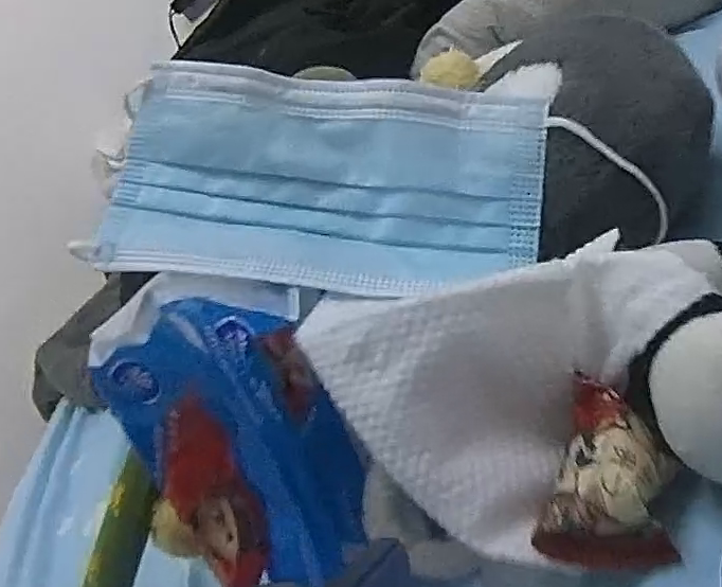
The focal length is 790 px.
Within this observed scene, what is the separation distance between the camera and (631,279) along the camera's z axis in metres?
0.236

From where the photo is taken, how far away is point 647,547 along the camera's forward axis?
218 mm

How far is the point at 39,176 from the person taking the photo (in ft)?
5.743

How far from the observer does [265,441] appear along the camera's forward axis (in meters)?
0.260

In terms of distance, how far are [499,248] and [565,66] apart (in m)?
0.085

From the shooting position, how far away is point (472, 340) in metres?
0.237

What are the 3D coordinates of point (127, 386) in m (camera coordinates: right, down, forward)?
(-0.093, 0.034, 0.300)

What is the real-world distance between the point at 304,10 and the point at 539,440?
16.67 inches

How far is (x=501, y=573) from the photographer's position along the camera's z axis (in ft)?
0.830

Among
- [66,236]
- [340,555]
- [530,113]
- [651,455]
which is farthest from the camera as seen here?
[66,236]

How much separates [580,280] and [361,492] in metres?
0.105

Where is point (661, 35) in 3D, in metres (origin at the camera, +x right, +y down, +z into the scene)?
(0.123, -0.114, 0.309)

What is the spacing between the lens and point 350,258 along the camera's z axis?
0.964 feet

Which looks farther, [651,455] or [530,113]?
[530,113]

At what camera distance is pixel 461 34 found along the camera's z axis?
51.7cm

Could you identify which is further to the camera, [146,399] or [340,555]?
[146,399]

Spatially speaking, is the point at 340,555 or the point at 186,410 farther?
the point at 186,410

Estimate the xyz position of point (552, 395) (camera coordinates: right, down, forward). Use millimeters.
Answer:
(61, 33, 244)

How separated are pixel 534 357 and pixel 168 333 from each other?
0.411 ft

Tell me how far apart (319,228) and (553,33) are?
0.440 ft

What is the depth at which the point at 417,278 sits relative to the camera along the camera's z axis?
0.285 m

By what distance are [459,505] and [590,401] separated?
53mm

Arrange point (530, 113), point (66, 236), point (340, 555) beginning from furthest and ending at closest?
1. point (66, 236)
2. point (530, 113)
3. point (340, 555)
